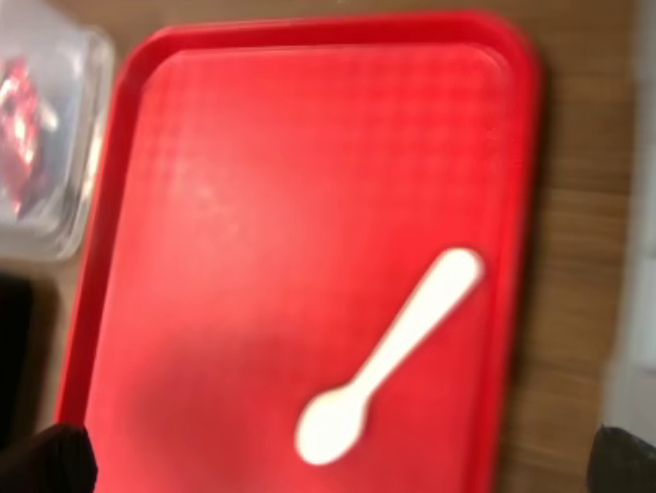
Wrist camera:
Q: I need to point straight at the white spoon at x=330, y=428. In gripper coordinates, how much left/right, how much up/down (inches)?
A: left: 0.2; down: 6.1
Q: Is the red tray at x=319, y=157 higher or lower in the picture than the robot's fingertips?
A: higher
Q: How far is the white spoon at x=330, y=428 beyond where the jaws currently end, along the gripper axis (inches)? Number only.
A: 6.9
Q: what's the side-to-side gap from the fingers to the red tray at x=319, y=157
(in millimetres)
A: left: 14
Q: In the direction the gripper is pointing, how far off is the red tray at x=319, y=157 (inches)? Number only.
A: 10.7
